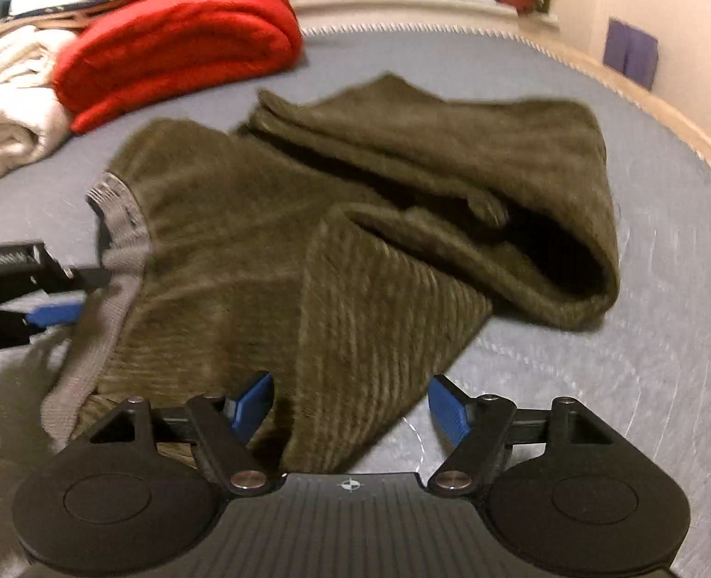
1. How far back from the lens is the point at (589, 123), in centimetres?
Roughly 26.2 cm.
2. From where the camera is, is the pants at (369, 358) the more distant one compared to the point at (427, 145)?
No.
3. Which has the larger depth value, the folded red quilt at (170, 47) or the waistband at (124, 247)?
The folded red quilt lies farther out.
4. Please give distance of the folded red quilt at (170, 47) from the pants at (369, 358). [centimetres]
About 72.7 cm.
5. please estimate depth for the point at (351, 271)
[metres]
It's 0.170 m away.
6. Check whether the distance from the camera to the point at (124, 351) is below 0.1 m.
No.
